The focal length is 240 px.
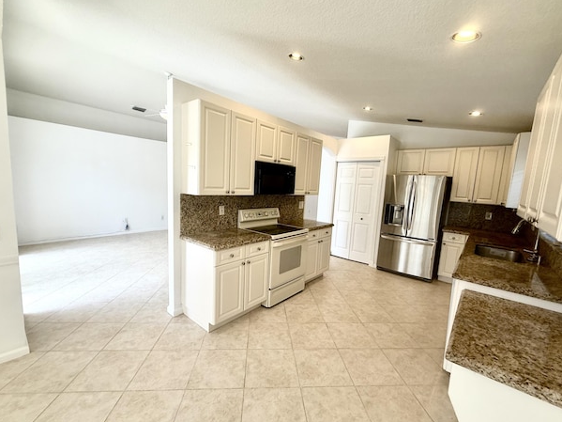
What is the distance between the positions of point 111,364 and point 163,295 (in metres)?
1.25

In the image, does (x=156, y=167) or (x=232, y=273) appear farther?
(x=156, y=167)

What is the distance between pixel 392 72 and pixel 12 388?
4.09 metres

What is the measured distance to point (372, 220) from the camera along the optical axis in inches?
184

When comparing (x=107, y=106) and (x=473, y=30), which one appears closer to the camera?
(x=473, y=30)

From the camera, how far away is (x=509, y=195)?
3.08 metres

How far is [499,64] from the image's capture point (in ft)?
6.61

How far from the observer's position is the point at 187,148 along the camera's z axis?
8.34 feet

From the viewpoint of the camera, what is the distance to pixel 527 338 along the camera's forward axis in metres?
1.13

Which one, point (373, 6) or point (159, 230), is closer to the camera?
point (373, 6)

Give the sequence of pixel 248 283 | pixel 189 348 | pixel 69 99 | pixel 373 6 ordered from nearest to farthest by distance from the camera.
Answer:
pixel 373 6
pixel 189 348
pixel 248 283
pixel 69 99

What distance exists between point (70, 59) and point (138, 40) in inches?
85.2

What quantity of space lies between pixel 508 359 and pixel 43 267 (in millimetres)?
5676

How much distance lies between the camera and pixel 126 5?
1.87 meters

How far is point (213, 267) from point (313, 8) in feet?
7.15

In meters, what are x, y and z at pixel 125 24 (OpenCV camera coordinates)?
(-1.39, -1.66, 2.17)

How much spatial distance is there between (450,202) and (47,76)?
302 inches

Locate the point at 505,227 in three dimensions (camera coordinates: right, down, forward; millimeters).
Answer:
(3828, 294, 4118)

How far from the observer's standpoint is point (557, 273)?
1.93 metres

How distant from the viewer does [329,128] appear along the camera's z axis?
6246mm

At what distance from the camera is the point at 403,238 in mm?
4232

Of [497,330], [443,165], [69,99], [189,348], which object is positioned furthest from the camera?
[69,99]

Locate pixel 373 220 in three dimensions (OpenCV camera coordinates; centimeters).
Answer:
(179, 19, 465)
